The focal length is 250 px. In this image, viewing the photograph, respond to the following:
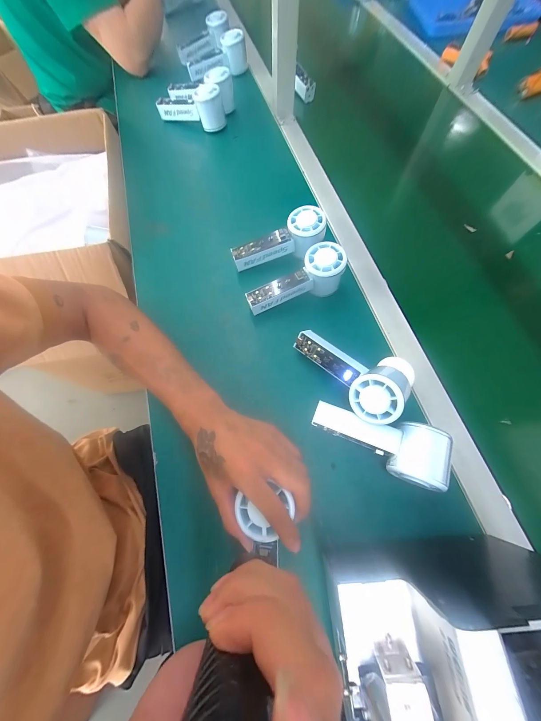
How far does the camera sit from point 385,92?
968 millimetres

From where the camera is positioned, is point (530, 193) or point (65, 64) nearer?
point (530, 193)

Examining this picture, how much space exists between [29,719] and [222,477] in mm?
219

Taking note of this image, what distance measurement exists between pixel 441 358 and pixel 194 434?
118.5 centimetres

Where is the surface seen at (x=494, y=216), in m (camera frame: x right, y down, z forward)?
(0.585, -0.376, 0.650)

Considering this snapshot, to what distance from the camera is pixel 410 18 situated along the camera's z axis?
73.1 cm

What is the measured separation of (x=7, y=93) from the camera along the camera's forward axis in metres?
1.42

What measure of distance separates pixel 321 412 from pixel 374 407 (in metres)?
0.06

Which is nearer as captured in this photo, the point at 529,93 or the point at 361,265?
the point at 361,265

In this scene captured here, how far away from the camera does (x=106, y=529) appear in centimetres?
31.9

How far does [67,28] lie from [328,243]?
0.86 metres

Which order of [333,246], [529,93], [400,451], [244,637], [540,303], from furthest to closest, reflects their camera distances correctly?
[540,303] → [529,93] → [333,246] → [400,451] → [244,637]

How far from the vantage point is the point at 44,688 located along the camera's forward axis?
208 mm

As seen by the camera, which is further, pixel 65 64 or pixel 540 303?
pixel 540 303

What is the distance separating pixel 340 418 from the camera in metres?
0.30

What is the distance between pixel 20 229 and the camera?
59.0 centimetres

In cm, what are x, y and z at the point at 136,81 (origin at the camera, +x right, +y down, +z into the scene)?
(-34.1, -71.0, 63.4)

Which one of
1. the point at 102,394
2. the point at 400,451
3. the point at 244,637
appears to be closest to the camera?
the point at 244,637

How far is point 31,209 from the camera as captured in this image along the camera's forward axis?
578 mm

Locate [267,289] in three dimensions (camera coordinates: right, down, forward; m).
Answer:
(-0.004, -0.102, 0.357)

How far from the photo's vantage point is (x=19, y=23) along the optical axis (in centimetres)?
59.9

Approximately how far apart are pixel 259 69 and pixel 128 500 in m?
1.00

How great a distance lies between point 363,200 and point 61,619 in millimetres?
1664
